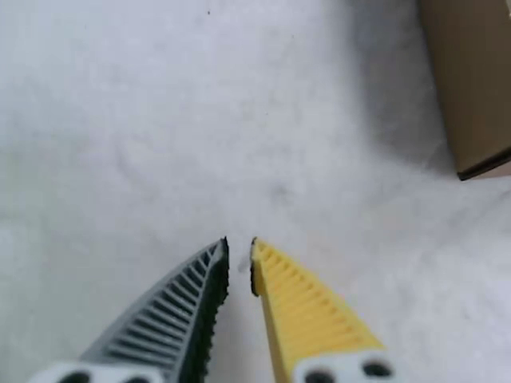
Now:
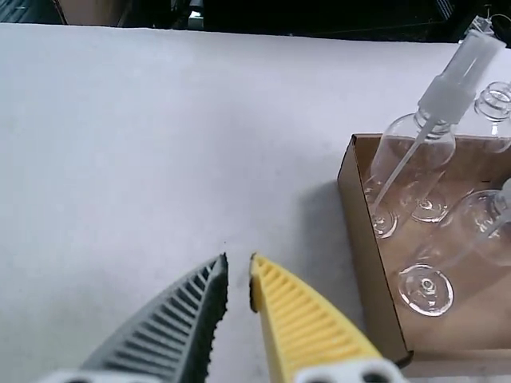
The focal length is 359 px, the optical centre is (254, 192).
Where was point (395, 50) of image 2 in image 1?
out of view
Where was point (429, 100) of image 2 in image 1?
out of view
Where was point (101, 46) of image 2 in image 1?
out of view
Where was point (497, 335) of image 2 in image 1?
out of view
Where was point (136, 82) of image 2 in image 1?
out of view
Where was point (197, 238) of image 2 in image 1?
[175, 34]
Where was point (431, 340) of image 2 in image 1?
out of view
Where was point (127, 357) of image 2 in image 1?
on the gripper
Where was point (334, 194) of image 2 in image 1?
out of view
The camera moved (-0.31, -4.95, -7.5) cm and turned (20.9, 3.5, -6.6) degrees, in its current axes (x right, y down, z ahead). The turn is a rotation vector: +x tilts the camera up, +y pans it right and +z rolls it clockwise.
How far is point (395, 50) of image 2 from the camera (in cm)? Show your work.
Same point in image 1: out of view, so can't triangulate
Depth ~ 42.3 cm
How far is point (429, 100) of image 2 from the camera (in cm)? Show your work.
Same point in image 1: out of view, so can't triangulate
Depth ~ 19.7 cm
